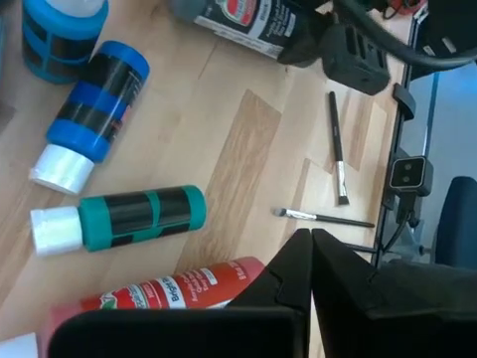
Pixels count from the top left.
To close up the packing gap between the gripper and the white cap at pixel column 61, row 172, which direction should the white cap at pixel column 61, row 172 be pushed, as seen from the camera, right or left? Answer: Right
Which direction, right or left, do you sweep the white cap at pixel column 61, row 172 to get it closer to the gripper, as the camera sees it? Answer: Right
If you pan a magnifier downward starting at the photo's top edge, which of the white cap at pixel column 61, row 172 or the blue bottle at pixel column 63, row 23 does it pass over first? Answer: The blue bottle
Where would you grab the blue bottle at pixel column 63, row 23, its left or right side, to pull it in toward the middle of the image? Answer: Right
